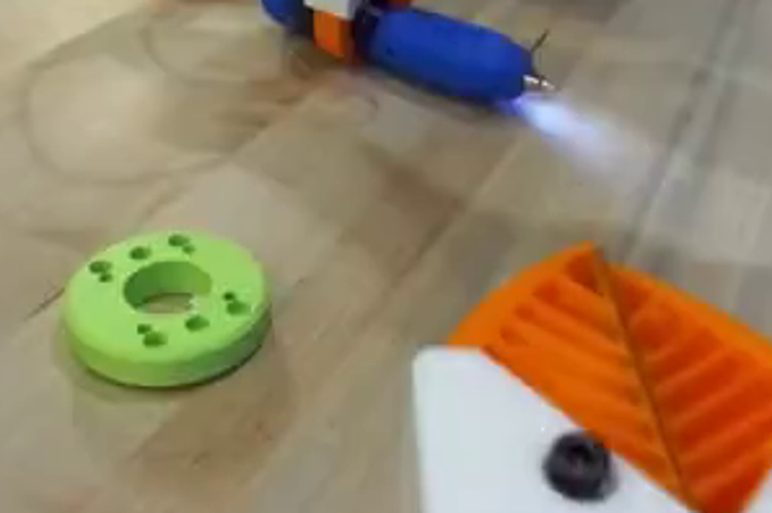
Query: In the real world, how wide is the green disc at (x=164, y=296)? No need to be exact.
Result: About 86 mm.
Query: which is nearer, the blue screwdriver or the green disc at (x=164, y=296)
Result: The green disc.
